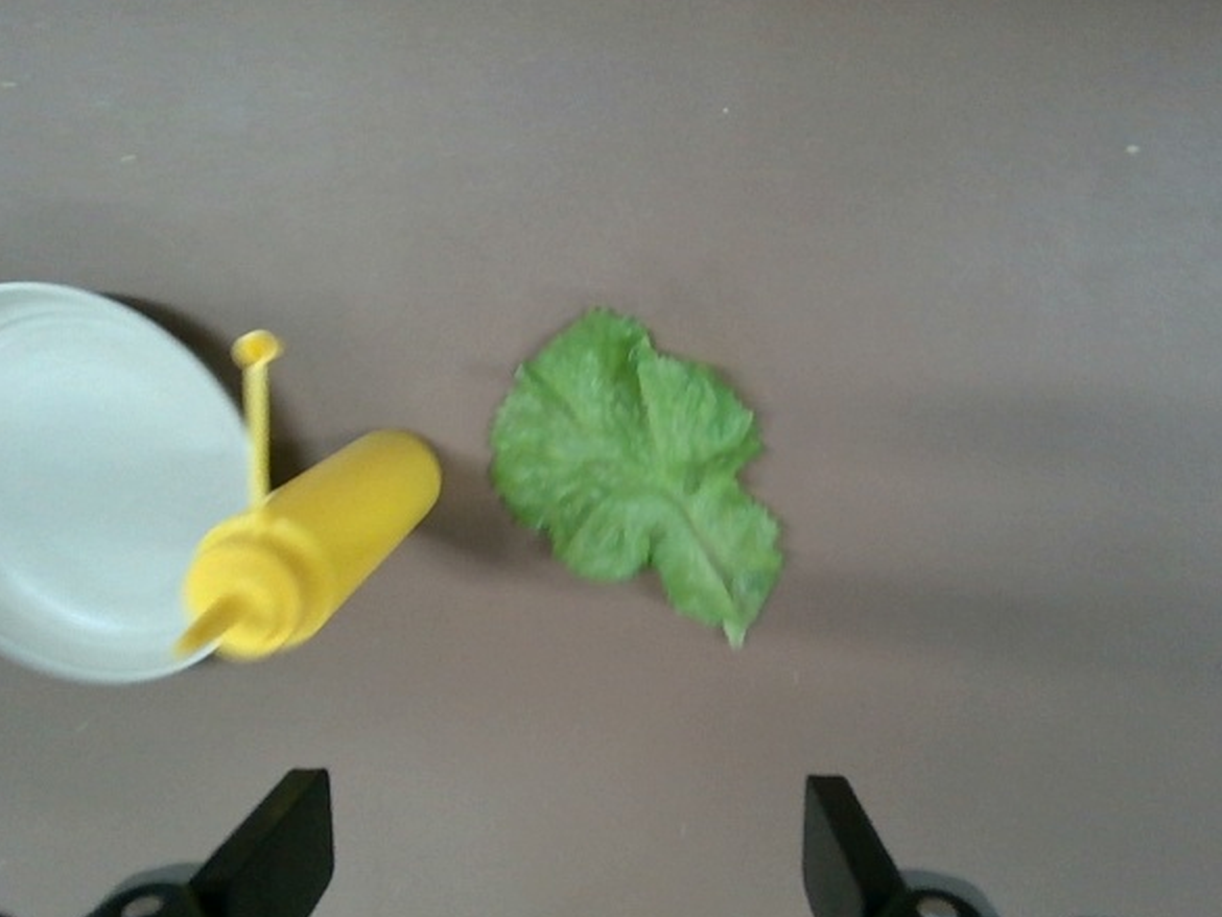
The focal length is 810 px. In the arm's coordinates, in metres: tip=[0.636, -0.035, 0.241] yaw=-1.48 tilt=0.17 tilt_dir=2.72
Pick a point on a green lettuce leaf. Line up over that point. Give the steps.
Green lettuce leaf: pixel (625, 443)
Spot straight below the gripper: (639, 504)
Gap right in the picture ≈ -0.007 m
Gap up in the picture ≈ 0.028 m
Picture right, in the arm's axes = (cos(yaw), sin(yaw)) = (cos(-1.48), sin(-1.48)) = (0.091, -0.996)
Picture up, in the arm's axes = (-sin(yaw), cos(yaw)) = (0.996, 0.091)
Move = gap right × picture right + gap up × picture up = -0.007 × (0.091, -0.996) + 0.028 × (0.996, 0.091) = (0.027, 0.010) m
Target = tip + move = (0.636, -0.035) + (0.027, 0.010) = (0.663, -0.025) m
Distance to move = √(0.027² + 0.010²) = 0.029 m
Already lined up (within 0.02 m)? 0.029 ≥ 0.02, so no
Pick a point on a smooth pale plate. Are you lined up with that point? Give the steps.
Smooth pale plate: pixel (101, 443)
Spot straight below the gripper: (639, 504)
Gap right in the picture ≈ -0.268 m
Gap up in the picture ≈ 0.024 m
Picture right, in the arm's axes = (cos(yaw), sin(yaw)) = (cos(-1.48), sin(-1.48)) = (0.091, -0.996)
Picture up, in the arm's axes = (-sin(yaw), cos(yaw)) = (0.996, 0.091)
Move = gap right × picture right + gap up × picture up = -0.268 × (0.091, -0.996) + 0.024 × (0.996, 0.091) = (0.000, 0.269) m
Target = tip + move = (0.636, -0.035) + (0.000, 0.269) = (0.636, 0.234) m
Distance to move = √(0.000² + 0.269²) = 0.269 m
Lined up (within 0.02 m)? 0.269 ≥ 0.02, so no
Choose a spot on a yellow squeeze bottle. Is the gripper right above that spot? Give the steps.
Yellow squeeze bottle: pixel (276, 567)
Spot straight below the gripper: (639, 504)
Gap right in the picture ≈ -0.105 m
Gap up in the picture ≈ 0.015 m, after correcting for the viewing angle (in raw pixels, the point is below the landing spot)
Picture right, in the arm's axes = (cos(yaw), sin(yaw)) = (cos(-1.48), sin(-1.48)) = (0.091, -0.996)
Picture up, in the arm's axes = (-sin(yaw), cos(yaw)) = (0.996, 0.091)
Move = gap right × picture right + gap up × picture up = -0.105 × (0.091, -0.996) + 0.015 × (0.996, 0.091) = (0.005, 0.106) m
Target = tip + move = (0.636, -0.035) + (0.005, 0.106) = (0.641, 0.071) m
Distance to move = √(0.005² + 0.106²) = 0.106 m
Lined up (within 0.02 m)? 0.106 ≥ 0.02, so no
